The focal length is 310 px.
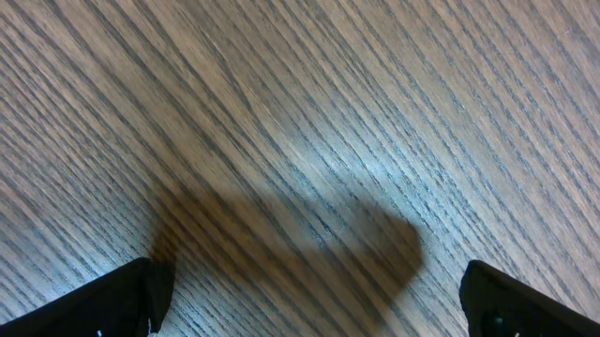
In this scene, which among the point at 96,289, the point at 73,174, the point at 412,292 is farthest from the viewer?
the point at 412,292

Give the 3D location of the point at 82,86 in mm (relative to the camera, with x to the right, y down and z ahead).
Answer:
(-65, -25, 89)

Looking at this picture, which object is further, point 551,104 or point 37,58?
point 551,104

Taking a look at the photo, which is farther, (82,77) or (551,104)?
(551,104)

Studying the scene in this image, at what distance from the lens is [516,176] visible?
0.375 ft

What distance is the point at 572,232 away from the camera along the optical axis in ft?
0.395

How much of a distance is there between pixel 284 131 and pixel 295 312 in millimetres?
62

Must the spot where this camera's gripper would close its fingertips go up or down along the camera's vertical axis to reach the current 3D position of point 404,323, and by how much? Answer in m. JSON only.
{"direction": "down", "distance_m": 0.023}

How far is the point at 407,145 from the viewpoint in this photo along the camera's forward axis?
0.349 feet

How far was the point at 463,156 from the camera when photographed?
11.0cm

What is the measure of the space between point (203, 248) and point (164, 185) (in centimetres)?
2.4

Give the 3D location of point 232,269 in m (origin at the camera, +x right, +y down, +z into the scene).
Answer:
(-0.023, 0.033, 0.100)

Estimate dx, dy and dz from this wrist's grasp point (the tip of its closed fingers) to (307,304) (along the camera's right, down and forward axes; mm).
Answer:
(3, 13, 10)

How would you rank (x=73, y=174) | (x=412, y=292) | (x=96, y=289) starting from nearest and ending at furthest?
(x=96, y=289)
(x=73, y=174)
(x=412, y=292)

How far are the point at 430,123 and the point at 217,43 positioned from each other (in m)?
0.076

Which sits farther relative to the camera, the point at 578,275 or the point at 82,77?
the point at 578,275

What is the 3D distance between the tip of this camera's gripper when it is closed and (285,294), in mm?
13

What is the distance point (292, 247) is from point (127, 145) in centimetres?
6.1

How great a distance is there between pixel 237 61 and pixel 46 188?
0.226ft

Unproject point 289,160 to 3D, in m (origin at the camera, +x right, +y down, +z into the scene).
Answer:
(-0.004, -0.003, 0.100)

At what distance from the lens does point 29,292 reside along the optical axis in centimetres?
9.1

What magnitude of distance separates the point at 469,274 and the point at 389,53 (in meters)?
0.075

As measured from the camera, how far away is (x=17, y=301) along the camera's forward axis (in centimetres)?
9.1

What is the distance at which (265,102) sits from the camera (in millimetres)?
98

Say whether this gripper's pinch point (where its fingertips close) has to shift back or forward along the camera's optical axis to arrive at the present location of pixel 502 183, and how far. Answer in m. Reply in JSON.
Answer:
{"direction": "forward", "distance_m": 0.018}

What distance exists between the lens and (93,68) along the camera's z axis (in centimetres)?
8.9

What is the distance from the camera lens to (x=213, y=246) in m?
0.098
